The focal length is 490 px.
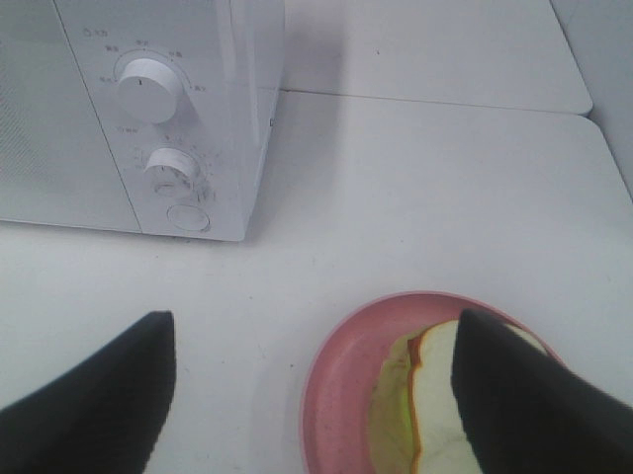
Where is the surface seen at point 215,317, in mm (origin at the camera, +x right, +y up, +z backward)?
(-85, -84, -416)

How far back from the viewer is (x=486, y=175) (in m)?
0.537

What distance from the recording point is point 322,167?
532 millimetres

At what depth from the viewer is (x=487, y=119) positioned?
59.5 cm

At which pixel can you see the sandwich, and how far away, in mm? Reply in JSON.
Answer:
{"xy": [425, 386], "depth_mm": 334}

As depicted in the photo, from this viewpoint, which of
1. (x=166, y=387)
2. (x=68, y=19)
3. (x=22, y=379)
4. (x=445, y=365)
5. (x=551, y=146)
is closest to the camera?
(x=166, y=387)

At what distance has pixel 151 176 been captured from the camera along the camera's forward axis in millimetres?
360

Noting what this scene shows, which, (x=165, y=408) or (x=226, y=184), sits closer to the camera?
(x=165, y=408)

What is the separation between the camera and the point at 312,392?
14.52 inches

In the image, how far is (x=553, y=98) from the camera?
62.7 cm

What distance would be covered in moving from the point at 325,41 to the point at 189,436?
20.65 inches

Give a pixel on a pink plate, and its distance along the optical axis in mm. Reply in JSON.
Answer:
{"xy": [336, 375], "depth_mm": 386}

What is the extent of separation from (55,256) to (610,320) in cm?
49.2

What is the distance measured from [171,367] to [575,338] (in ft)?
1.314

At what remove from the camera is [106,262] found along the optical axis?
446mm

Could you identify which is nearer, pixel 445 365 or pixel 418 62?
pixel 445 365

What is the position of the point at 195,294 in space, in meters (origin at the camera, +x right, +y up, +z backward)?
(-0.105, -0.067, -0.428)

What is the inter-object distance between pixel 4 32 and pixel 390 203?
34.8cm

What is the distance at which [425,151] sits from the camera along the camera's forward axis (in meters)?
0.556
